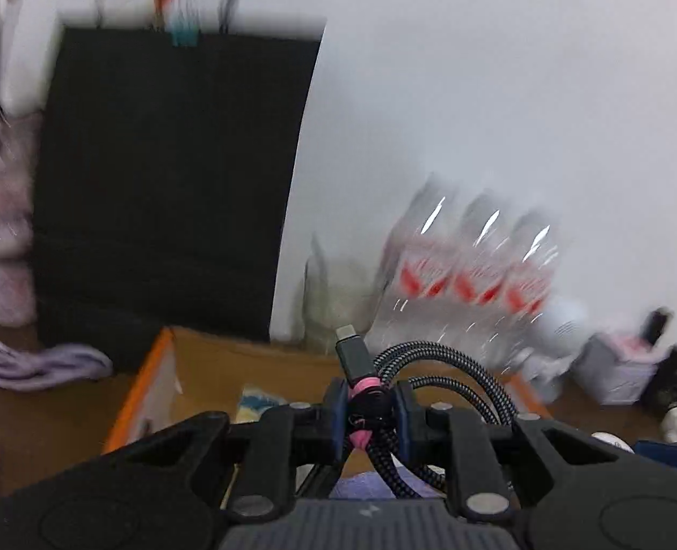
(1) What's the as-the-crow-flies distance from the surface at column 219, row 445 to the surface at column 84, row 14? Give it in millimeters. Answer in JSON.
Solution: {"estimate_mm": 488}
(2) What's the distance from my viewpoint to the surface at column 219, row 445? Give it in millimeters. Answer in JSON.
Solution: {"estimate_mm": 83}
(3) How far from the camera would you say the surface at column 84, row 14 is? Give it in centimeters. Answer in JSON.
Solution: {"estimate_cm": 31.4}
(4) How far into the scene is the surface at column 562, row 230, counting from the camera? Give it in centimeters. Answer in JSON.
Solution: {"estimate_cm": 43.5}
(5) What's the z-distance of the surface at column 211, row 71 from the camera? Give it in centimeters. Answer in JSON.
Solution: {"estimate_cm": 27.1}
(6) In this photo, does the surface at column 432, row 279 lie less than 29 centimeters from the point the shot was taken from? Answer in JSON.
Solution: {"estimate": false}
